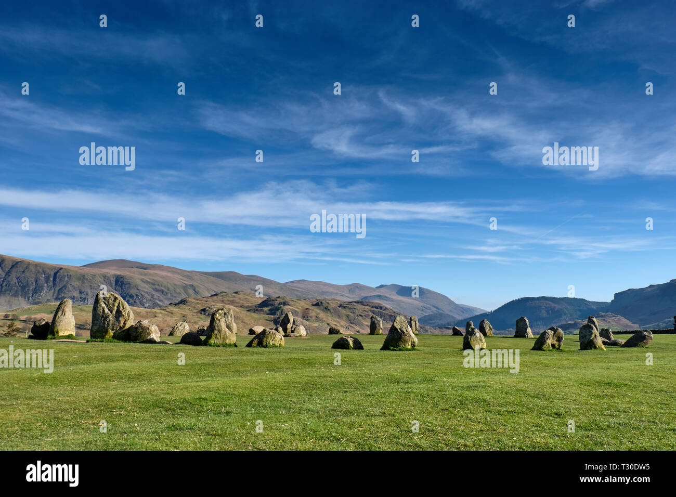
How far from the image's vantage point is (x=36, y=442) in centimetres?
791

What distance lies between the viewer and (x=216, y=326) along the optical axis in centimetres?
2908

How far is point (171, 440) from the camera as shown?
7863 mm

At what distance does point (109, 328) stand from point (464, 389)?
88.0ft

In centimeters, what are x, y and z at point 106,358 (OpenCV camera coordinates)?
(-1158, 551, 2095)

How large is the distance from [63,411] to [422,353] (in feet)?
64.8

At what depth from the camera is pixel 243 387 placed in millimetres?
13617

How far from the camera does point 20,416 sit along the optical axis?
9992mm

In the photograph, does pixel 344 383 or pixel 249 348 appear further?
pixel 249 348

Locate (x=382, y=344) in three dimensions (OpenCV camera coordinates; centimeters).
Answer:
(351, 761, 3300)

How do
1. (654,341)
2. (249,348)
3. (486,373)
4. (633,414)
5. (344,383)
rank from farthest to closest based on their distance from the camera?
(654,341)
(249,348)
(486,373)
(344,383)
(633,414)

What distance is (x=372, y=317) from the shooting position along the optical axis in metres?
53.2

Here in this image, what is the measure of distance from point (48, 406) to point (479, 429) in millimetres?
10830

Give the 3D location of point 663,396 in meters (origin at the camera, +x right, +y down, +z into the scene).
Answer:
(9.40, 4.27, 12.07)

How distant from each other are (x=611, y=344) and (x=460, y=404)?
101ft

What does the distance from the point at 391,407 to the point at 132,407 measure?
6.67 m

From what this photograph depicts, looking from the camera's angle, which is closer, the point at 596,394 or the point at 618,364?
the point at 596,394

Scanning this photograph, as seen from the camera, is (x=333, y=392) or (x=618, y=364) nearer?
(x=333, y=392)

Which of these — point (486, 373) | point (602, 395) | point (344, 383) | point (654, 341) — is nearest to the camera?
point (602, 395)

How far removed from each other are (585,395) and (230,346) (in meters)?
21.5

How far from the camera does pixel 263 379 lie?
15.1 m

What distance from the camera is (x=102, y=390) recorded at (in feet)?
44.1

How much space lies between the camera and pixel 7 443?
309 inches
